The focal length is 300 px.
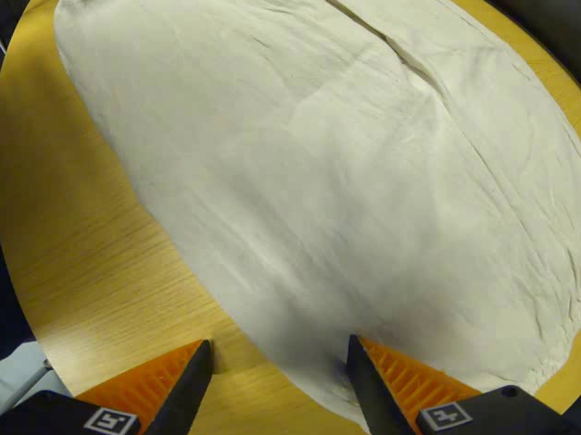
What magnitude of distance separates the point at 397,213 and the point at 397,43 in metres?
0.150

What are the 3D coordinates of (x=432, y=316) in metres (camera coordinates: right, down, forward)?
(0.085, 0.067, 0.155)

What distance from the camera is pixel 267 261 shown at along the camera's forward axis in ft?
0.497

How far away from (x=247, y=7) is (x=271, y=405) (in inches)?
11.96

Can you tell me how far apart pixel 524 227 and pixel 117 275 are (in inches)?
10.79

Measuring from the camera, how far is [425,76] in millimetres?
179

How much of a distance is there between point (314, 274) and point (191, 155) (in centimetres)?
9.8

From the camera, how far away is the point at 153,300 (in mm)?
145

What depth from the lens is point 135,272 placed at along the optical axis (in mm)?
145

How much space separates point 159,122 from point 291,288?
129 mm

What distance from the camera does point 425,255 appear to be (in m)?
0.161

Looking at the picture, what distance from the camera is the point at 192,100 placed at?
0.511 ft

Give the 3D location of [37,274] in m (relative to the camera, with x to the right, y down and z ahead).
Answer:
(-0.163, 0.042, 0.138)

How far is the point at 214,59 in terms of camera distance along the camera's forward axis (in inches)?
6.31

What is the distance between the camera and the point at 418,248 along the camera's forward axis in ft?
0.528

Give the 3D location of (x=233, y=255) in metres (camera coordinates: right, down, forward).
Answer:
(-0.029, 0.023, 0.151)

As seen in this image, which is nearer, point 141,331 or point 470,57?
point 141,331

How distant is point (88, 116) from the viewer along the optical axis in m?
0.150

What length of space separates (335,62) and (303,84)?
0.033 m
